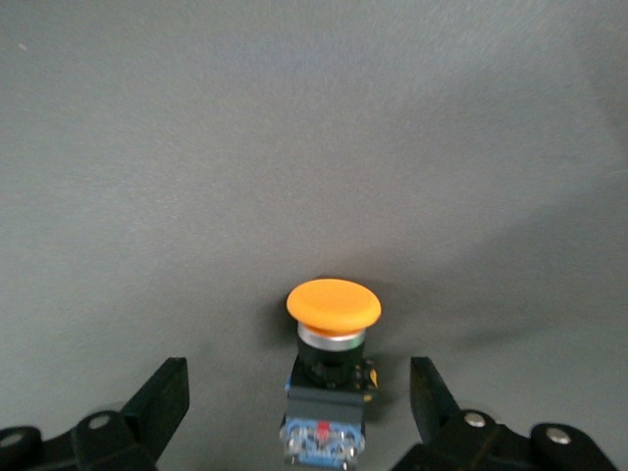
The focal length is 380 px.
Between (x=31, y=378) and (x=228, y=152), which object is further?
(x=31, y=378)

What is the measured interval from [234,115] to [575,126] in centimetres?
14.4

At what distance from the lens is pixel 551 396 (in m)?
0.183

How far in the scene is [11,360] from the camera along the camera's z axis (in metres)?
0.201

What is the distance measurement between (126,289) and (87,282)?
20 millimetres

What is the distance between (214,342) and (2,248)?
0.379 feet

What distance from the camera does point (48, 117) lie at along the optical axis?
0.172 metres

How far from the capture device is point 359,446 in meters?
0.165

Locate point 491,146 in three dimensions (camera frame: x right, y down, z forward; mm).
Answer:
(74, -38, 161)

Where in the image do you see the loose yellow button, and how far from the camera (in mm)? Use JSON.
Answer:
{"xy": [334, 303], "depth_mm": 156}

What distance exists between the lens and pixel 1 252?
188 millimetres

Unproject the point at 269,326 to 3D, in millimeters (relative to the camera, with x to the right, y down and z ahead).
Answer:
(-23, 44, 186)

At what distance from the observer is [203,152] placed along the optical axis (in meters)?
0.170

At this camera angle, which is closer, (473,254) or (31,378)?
(473,254)

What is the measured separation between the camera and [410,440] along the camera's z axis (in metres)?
0.195

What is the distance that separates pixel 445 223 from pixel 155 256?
0.137m

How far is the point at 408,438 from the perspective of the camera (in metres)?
0.194

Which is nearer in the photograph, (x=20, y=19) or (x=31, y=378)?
(x=20, y=19)
